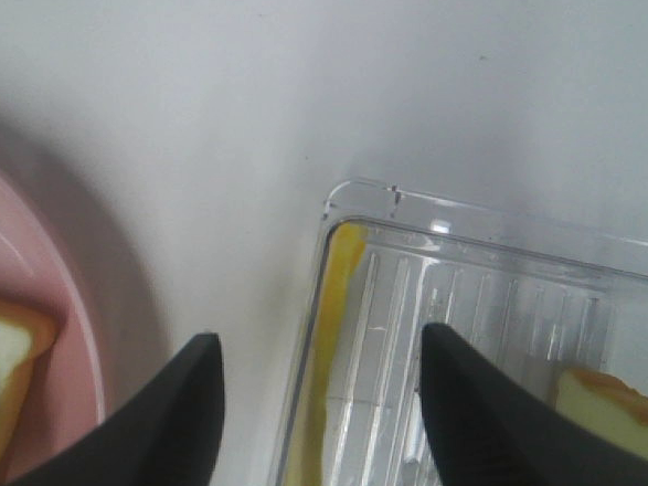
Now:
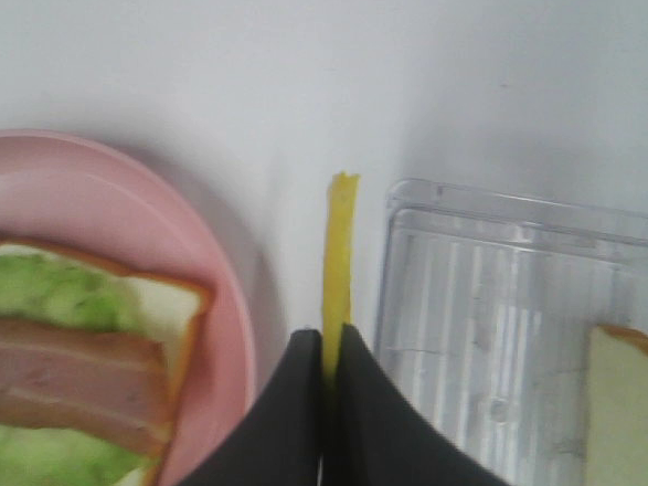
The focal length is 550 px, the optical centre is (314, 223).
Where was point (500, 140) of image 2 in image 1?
[468, 127]
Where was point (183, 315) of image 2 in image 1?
[4, 363]
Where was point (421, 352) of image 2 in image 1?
[349, 402]
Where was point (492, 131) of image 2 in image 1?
[459, 115]
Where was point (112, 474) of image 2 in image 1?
out of view
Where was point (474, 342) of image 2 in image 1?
[415, 390]
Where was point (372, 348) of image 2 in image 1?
[290, 393]
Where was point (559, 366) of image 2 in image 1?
hidden
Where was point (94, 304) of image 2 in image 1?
out of view
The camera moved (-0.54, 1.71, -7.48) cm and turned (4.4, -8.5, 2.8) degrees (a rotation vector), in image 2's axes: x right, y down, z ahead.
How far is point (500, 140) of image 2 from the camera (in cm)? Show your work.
Same point in image 1: (468, 127)
Lens distortion: small
With the camera's turn undone = (468, 127) rotated by (-4.4, 8.5, -2.8) degrees = (554, 156)
Parallax in x = 554 − 500 = 54 px
Pixels from centre = 554 − 314 = 240 px
Depth = (focal length × move right − pixels from centre × move ahead) ÷ parallax = (550 × (-0.54) − 240 × (-7.48)) ÷ 54 = (-297 − (-1795.2)) ÷ 54 = 1498.2 ÷ 54 = 27.7 cm
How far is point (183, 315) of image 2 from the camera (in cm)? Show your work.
Same point in image 1: (4, 363)
Lens distortion: small
With the camera's turn undone = (4, 363) rotated by (-4.4, 8.5, -2.8) degrees = (106, 410)
Parallax in y = 410 − 315 = 95 px
Pixels from centre = 410 − 223 = 187 px
Depth = (focal length × move down − pixels from centre × move ahead) ÷ parallax = (550 × 1.71 − 187 × (-7.48)) ÷ 95 = (940.5 − (-1398.76)) ÷ 95 = 2339.26 ÷ 95 = 24.6 cm
